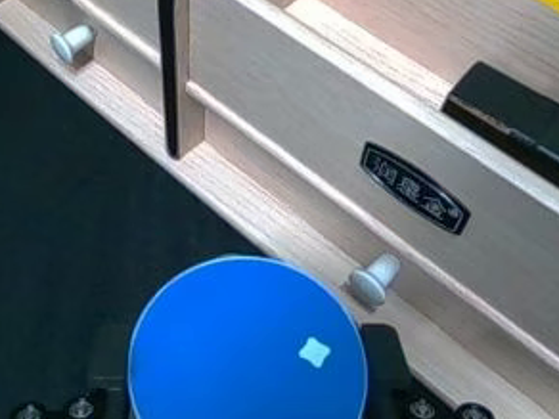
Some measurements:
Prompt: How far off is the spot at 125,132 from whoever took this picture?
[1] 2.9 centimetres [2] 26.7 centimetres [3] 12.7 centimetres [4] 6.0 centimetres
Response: 2

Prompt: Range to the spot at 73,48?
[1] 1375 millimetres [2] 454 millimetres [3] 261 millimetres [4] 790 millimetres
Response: 3

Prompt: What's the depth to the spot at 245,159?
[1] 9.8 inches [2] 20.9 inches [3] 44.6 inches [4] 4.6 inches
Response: 1

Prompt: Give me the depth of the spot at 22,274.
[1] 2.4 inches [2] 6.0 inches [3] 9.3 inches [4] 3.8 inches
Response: 3

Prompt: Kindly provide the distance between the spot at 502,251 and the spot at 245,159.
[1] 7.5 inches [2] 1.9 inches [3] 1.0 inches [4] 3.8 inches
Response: 4

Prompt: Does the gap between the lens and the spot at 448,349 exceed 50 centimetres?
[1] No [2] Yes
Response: 1

